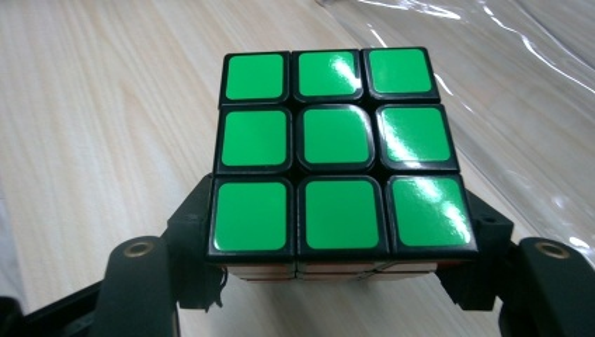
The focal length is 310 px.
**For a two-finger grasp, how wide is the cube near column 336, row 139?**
1.5 centimetres

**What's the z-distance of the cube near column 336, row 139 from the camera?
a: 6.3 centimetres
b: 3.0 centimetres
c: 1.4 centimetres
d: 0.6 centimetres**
a

